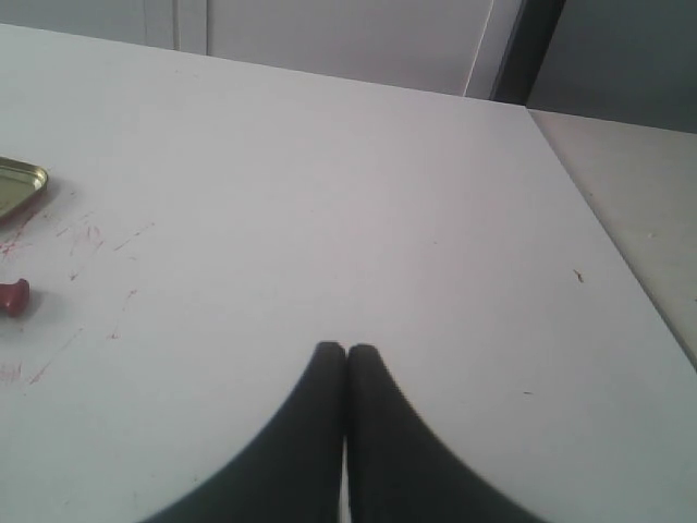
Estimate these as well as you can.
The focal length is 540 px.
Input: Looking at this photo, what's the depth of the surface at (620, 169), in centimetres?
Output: 58.9 cm
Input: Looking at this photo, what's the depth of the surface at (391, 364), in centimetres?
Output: 32.0 cm
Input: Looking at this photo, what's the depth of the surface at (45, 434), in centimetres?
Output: 25.5 cm
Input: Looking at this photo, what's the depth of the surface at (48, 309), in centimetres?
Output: 31.6 cm
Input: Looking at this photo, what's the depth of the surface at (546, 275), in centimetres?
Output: 41.4 cm
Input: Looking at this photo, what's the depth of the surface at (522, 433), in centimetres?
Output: 29.5 cm
